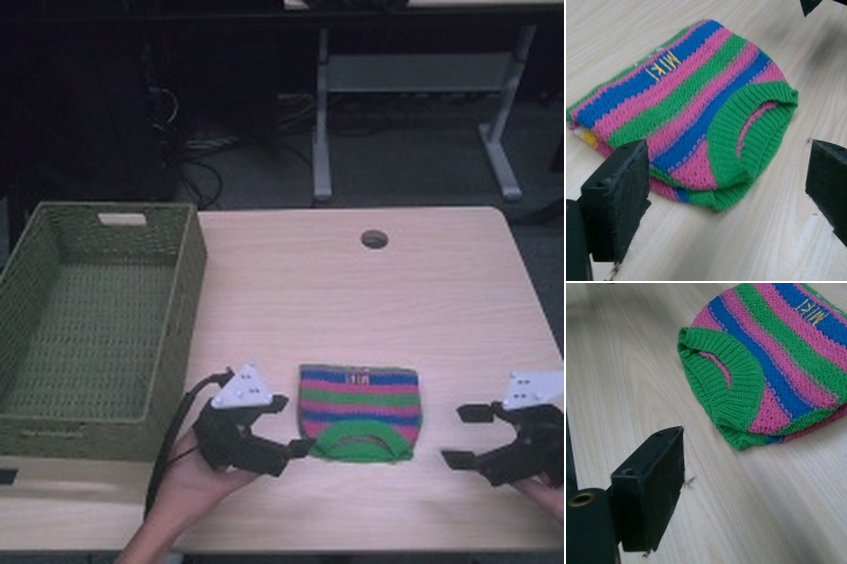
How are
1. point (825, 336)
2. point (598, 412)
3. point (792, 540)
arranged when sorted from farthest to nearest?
point (598, 412)
point (825, 336)
point (792, 540)

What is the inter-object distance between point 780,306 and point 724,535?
0.184 metres

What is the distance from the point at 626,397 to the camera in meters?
0.230

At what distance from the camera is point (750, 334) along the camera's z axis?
208 mm

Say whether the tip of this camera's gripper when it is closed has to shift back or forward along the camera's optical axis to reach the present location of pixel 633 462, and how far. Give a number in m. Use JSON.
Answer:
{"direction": "back", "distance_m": 0.038}

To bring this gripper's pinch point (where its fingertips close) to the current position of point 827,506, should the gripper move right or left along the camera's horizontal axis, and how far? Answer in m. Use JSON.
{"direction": "right", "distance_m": 0.042}

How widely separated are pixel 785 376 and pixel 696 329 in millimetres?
100

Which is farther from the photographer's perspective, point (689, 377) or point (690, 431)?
point (689, 377)

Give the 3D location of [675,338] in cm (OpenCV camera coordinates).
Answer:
(-3.0, -8.4, 25.9)

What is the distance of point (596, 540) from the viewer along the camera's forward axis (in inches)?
2.08

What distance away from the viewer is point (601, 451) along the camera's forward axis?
20.4 centimetres

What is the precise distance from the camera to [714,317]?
0.228 m

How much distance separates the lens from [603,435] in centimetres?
21.2

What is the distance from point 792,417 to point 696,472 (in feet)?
0.235

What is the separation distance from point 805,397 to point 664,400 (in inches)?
4.46

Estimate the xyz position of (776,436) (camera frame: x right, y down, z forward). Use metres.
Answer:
(0.045, 0.009, 0.159)

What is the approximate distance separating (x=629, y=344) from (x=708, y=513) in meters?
0.197

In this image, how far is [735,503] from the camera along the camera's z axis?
15.1 centimetres

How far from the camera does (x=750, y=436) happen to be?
6.41 inches

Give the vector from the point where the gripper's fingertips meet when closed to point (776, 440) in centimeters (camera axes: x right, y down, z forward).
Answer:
(2.0, 0.4, 4.9)

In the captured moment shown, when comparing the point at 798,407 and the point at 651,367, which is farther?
the point at 651,367

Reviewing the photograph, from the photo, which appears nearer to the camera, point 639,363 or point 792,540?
point 792,540

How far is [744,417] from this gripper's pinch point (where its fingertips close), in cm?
5.4

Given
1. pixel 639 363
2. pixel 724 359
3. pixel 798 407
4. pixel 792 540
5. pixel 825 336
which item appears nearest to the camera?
pixel 792 540

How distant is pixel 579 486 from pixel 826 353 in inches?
7.68

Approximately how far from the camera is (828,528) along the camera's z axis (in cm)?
12.8

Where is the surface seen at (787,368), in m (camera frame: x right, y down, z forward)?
(0.058, -0.039, 0.174)
